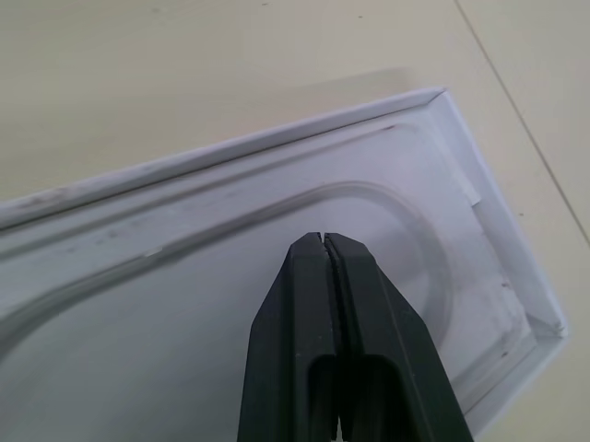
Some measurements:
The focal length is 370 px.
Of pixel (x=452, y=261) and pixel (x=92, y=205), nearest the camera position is pixel (x=92, y=205).
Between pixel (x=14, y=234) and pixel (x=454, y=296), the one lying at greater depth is pixel (x=454, y=296).
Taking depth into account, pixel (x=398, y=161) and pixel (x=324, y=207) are 35 millimeters apart.
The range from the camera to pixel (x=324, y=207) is 107 millimeters.
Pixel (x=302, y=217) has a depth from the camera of 103 millimeters.
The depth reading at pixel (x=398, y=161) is 123 millimeters.
